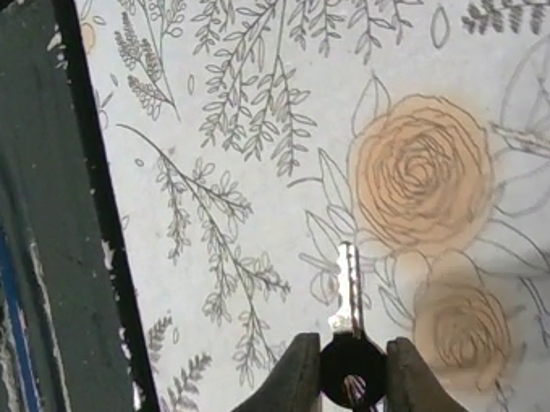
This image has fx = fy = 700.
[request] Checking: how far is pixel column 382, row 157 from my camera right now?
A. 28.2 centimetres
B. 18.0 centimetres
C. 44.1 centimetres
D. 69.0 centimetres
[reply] B.
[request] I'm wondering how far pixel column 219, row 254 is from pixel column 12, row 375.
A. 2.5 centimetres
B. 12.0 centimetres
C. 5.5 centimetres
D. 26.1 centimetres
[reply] B.
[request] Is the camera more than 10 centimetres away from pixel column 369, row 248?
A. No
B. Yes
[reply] B.
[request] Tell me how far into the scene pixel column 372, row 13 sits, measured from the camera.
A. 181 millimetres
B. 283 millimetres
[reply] A.
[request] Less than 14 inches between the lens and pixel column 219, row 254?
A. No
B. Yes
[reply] B.
